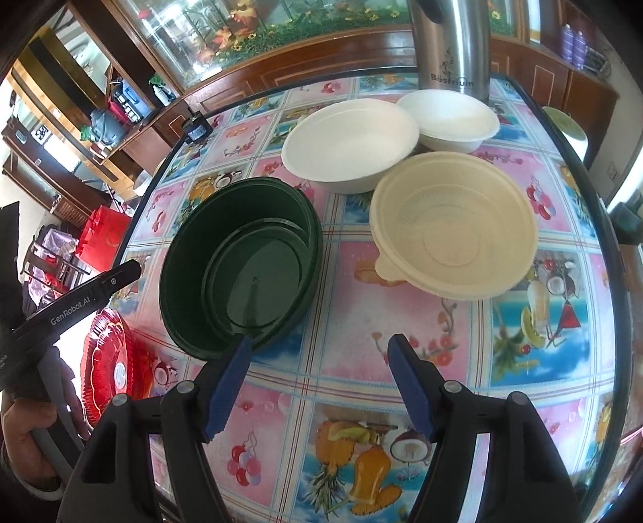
the dark green bowl at x=241, y=266 camera distance (centimeters): 26.6
camera depth of the spot at pixel x=511, y=184 (centimeters): 16.1
distance between the spot at pixel x=182, y=90 and the dark green bowl at x=241, y=266 (centimeters): 142.0
the cream bowl at x=455, y=225 distance from lens (centimeters): 20.9
larger camera distance the spot at pixel x=182, y=90 or the spot at pixel x=439, y=316: spot at pixel x=182, y=90
range to the spot at pixel x=285, y=190 (centimeters): 20.9
